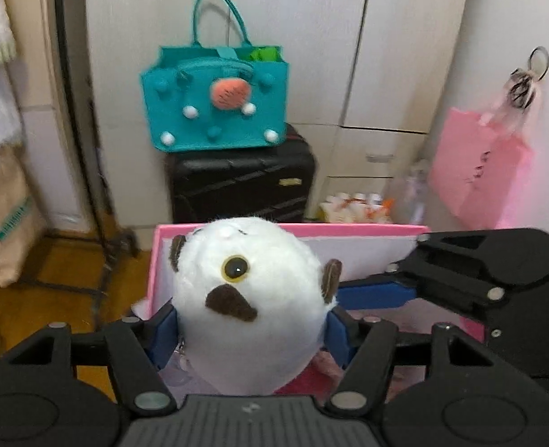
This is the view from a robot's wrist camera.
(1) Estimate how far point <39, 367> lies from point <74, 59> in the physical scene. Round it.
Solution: 37 in.
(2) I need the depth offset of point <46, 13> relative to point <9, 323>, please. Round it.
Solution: -7 in.
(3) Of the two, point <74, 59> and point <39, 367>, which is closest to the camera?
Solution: Point <39, 367>.
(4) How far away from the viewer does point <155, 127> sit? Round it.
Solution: 26 in.
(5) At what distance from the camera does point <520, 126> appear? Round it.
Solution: 25 in.
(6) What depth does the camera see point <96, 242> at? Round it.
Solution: 43 in.
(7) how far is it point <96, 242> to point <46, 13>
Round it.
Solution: 32 in.
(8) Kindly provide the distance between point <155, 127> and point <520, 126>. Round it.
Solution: 34 in.
